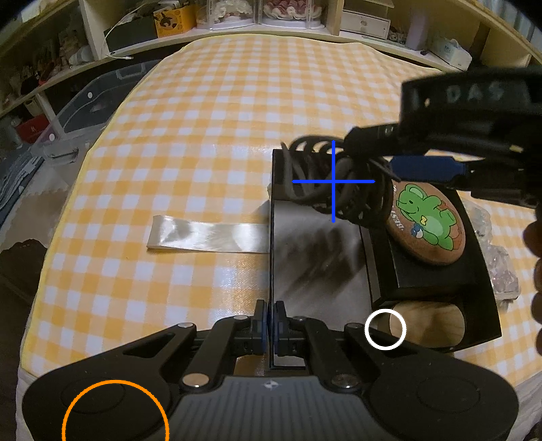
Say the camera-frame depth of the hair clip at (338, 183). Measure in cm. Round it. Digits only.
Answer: 15
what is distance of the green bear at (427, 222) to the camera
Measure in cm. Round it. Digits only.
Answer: 19
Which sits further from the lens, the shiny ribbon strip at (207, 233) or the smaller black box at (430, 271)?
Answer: shiny ribbon strip
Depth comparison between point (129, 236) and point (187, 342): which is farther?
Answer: point (129, 236)
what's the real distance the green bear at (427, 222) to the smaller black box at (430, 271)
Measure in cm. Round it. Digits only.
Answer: 5
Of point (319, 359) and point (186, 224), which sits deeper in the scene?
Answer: point (186, 224)
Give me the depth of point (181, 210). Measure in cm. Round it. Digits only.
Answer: 25
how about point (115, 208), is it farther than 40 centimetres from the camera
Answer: no
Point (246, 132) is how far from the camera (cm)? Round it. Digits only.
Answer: 31
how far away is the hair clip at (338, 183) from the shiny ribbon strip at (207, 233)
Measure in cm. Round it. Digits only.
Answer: 14
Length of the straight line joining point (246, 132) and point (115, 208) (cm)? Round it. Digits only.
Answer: 19
